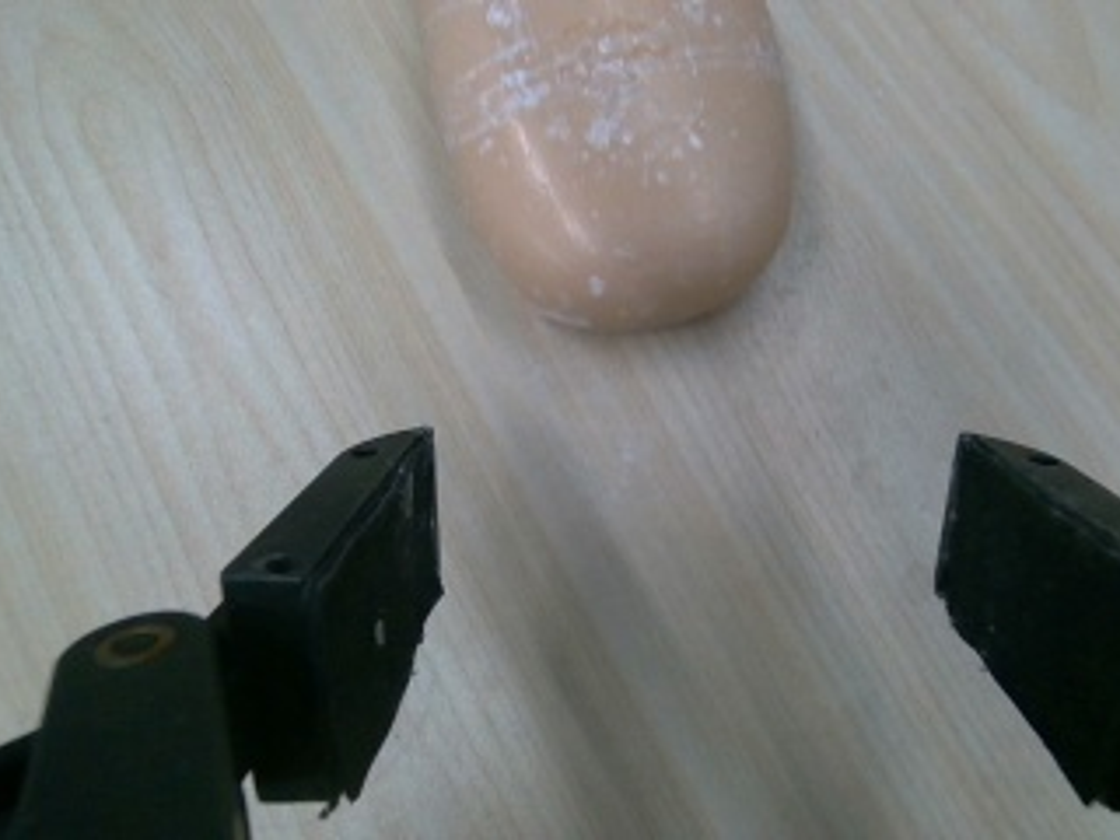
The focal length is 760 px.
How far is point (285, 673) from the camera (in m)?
0.064
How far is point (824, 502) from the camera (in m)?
0.134
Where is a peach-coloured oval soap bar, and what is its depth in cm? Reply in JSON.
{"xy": [614, 113], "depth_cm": 11.4}
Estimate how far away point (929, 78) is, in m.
0.145
